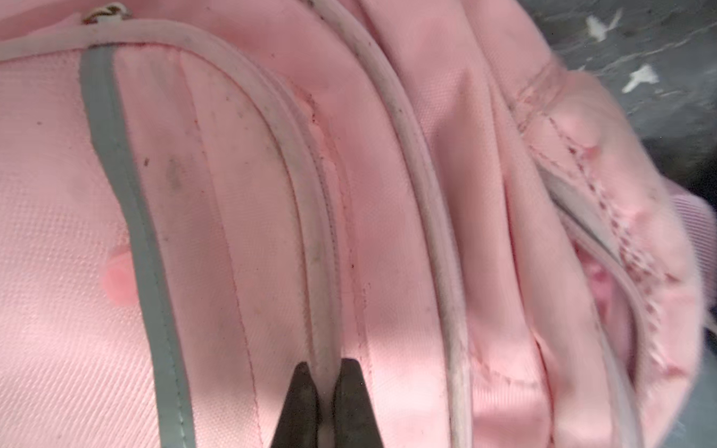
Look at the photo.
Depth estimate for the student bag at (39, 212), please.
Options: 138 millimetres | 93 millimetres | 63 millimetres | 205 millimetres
93 millimetres
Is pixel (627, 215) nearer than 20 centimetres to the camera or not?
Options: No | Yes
Yes
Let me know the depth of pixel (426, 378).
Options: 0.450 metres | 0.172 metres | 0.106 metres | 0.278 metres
0.106 metres
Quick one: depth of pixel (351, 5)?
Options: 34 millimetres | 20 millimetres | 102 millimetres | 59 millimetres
102 millimetres
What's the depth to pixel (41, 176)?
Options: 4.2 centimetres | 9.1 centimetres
9.1 centimetres
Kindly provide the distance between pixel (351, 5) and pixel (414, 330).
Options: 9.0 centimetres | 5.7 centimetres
9.0 centimetres
